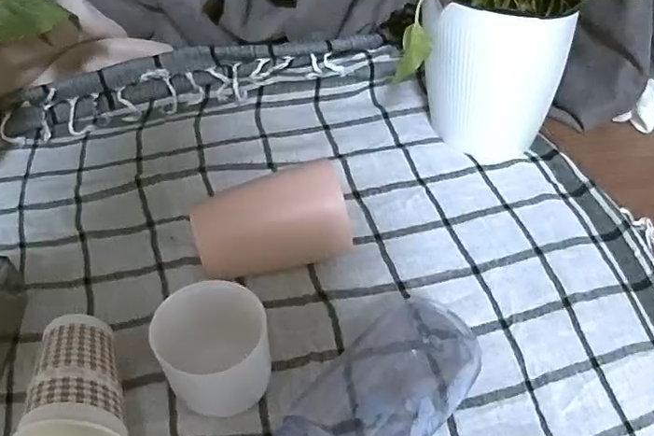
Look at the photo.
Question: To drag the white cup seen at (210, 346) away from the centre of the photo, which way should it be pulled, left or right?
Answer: left

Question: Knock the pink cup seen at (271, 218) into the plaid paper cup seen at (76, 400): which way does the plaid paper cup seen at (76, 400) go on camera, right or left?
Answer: left

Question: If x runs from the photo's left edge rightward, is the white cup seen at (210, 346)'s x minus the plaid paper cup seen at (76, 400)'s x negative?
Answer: no

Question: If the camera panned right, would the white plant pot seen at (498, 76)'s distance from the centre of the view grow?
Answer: no

